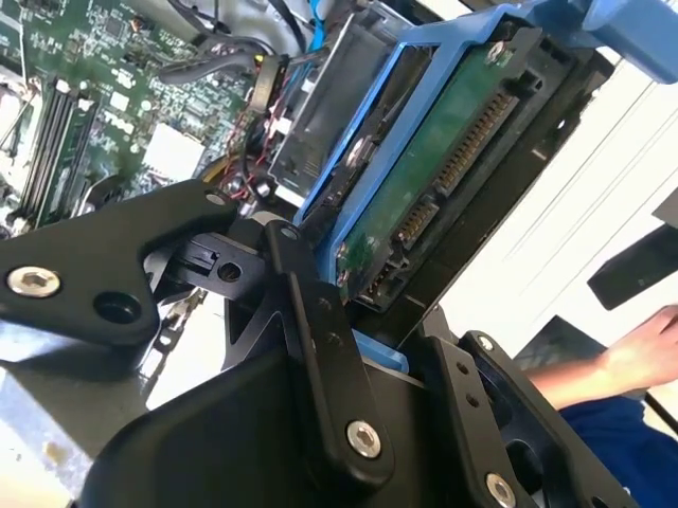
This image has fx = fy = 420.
1. From the camera, how far is pixel (297, 155)? In cm, please. A rough figure will do. Don't use digits.
twenty-eight centimetres
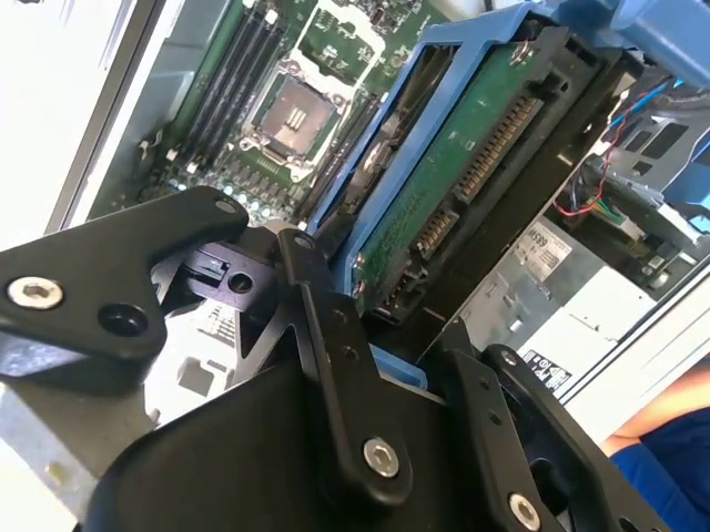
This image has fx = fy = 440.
2. From the camera, how far is pixel (132, 283)? In cm, please. A rough figure will do. Don't use digits.
eight centimetres
